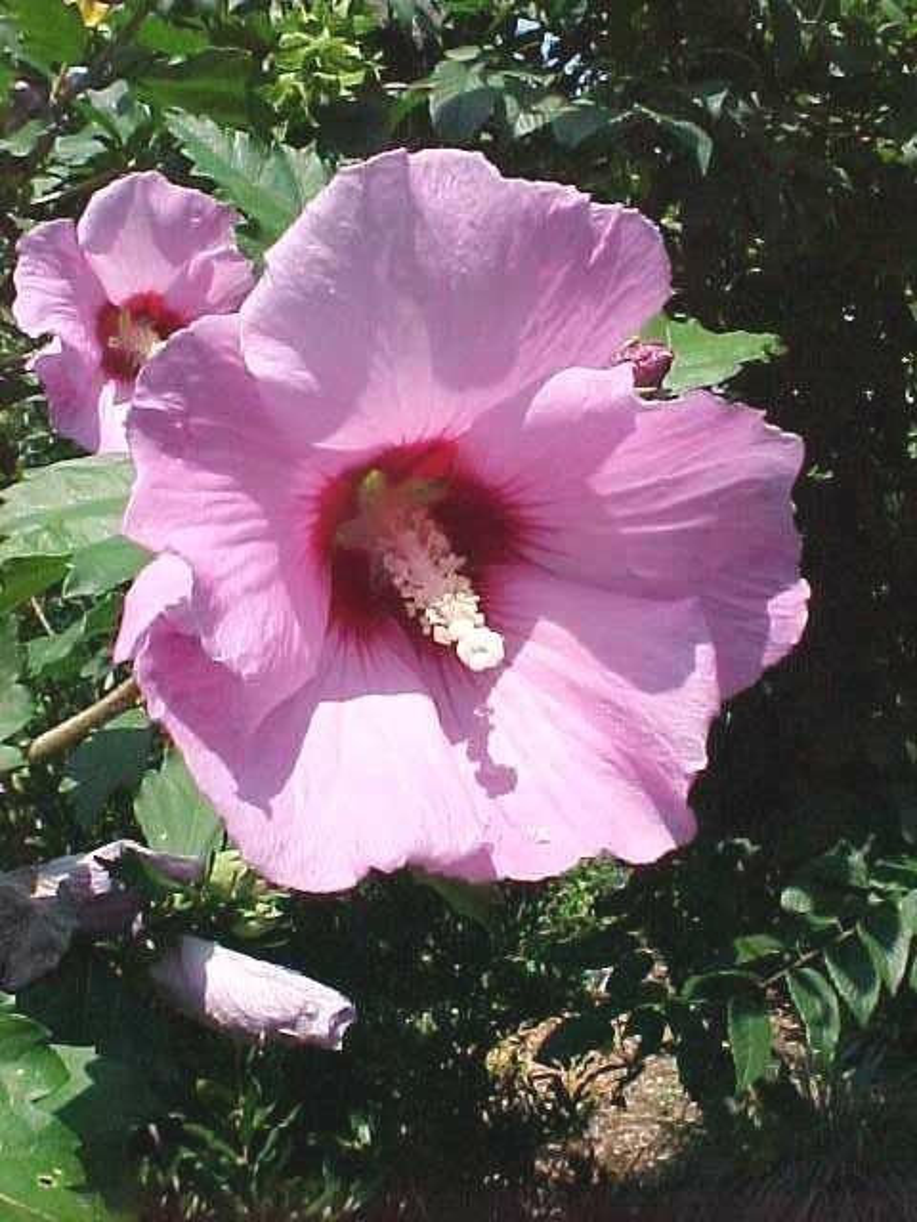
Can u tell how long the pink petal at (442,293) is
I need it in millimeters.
around 55 mm
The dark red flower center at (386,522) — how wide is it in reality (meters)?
around 0.027 m
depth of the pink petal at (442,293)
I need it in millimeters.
around 346 mm
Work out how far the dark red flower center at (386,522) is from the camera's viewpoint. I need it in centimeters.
around 39.1 cm
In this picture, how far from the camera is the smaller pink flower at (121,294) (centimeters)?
around 51.0 cm
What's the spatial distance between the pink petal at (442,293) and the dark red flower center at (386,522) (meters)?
around 0.053 m
